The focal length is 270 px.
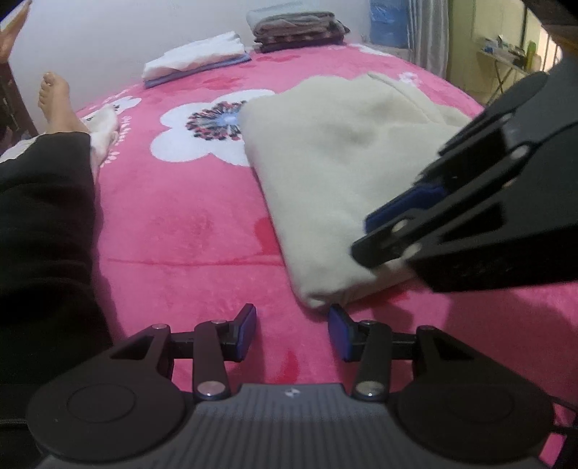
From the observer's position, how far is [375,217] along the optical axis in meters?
0.152

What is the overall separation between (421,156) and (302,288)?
0.438ft

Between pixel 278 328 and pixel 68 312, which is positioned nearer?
pixel 68 312

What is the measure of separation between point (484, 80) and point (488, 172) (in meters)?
2.082

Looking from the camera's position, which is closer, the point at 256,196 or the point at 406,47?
the point at 256,196

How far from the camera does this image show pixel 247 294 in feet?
0.594

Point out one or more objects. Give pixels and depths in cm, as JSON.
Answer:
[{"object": "cream fleece garment", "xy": [325, 173], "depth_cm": 18.7}, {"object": "pink flowered blanket", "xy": [188, 231], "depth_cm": 22.0}]

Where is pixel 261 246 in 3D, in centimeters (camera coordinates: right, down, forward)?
(-2.1, -0.1, 20.5)

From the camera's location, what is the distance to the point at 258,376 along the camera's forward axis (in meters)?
0.146

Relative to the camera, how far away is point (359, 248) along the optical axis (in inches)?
5.69

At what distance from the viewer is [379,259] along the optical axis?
0.461ft

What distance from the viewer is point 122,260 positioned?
0.207 m

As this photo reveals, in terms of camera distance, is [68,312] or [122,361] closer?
[122,361]

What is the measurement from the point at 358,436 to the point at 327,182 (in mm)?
163

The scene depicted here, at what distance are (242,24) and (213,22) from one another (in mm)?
169

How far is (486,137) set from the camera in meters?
0.090

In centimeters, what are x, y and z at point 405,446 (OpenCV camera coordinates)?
(2.3, 4.0, 4.0)

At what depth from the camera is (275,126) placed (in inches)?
8.70
